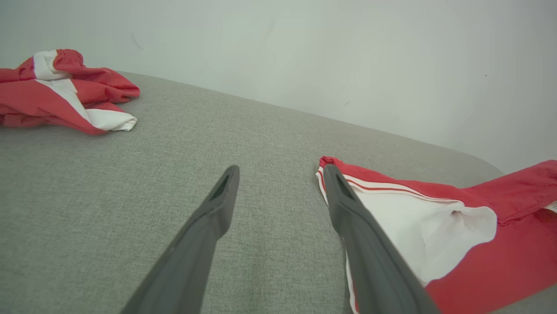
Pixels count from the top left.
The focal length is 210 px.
Looking through the camera, the point at (x=177, y=84) is about 399 mm away.
Along the camera's viewing axis, the garment at (x=435, y=227) is 206 mm out.
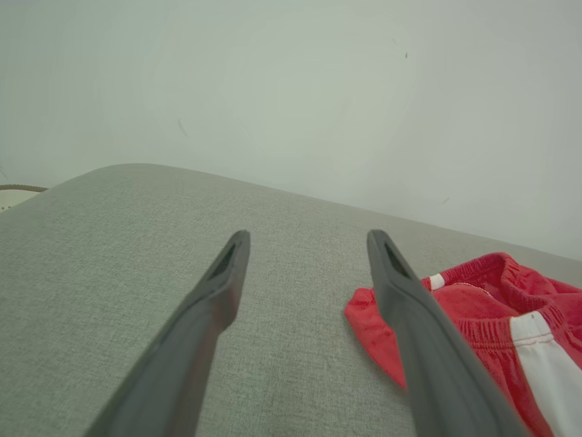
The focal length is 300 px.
Looking through the camera, the shorts at (x=528, y=328) is about 176 mm away.
Along the camera's viewing axis, the point at (x=259, y=419) is 172 mm out.
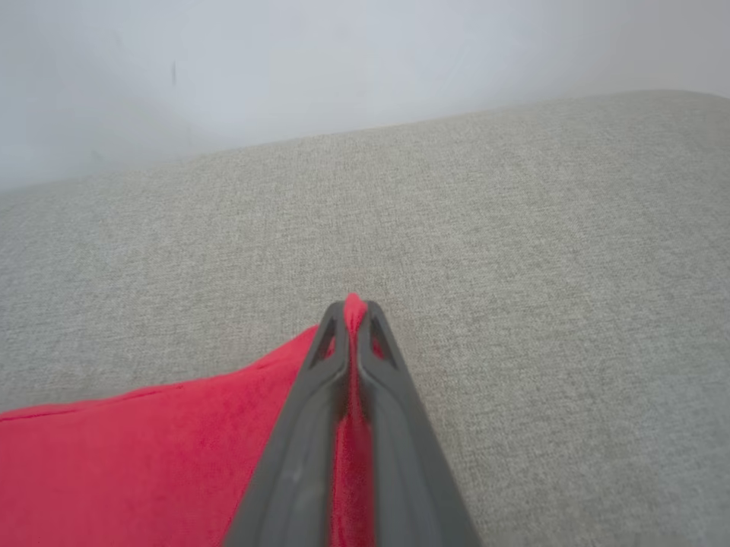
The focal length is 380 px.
Looking through the camera, the red cloth at (x=107, y=471) is about 110 mm away.
Along the camera's viewing axis, the point at (x=510, y=496) is 105 mm out.
